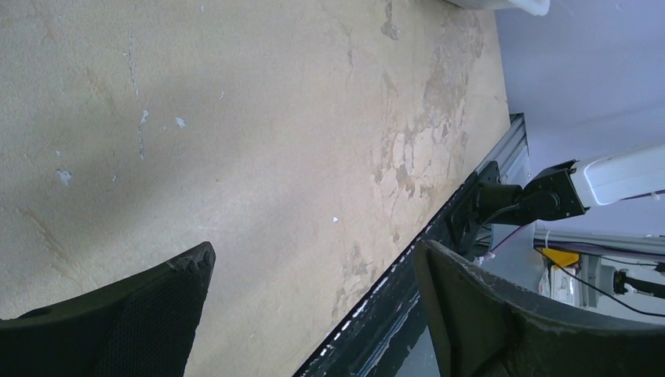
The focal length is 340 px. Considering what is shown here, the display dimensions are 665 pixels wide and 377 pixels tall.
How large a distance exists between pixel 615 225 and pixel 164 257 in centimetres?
84.8

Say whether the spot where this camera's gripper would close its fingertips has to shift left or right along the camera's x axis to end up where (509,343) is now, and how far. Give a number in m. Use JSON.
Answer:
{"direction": "right", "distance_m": 0.048}

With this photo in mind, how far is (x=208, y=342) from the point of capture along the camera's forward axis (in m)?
0.240

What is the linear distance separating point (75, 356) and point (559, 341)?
96 mm

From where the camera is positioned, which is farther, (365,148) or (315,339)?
(365,148)

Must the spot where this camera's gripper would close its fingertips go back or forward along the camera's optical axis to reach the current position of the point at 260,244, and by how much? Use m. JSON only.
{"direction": "forward", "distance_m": 0.120}

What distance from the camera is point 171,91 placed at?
0.217 metres

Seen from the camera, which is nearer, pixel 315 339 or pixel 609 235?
pixel 315 339

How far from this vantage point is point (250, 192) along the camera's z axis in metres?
0.261

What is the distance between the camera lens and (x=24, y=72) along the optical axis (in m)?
0.167

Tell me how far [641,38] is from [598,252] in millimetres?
420

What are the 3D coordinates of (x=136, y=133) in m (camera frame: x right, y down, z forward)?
(-0.122, -0.036, 0.203)

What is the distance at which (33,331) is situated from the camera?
0.198 ft

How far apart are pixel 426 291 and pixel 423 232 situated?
0.315 metres

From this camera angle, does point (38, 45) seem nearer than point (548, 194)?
Yes

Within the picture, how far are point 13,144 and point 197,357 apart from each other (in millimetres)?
167

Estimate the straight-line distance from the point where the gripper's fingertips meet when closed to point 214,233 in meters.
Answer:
0.123

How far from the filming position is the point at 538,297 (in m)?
0.088

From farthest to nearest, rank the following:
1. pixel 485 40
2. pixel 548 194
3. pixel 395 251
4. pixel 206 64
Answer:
pixel 485 40 > pixel 548 194 > pixel 395 251 > pixel 206 64

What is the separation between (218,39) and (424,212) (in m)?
0.322

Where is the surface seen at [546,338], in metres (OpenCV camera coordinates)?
(0.041, 0.028, 0.065)

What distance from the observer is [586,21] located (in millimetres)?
577

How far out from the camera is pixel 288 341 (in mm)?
291

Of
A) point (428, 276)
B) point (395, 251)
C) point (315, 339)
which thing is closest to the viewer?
point (428, 276)

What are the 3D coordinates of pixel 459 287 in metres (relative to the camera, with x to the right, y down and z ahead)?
(0.040, 0.031, 0.109)

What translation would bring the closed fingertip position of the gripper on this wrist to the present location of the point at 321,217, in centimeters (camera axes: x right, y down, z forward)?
(-0.8, -0.1, 16.7)

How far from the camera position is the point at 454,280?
0.374ft
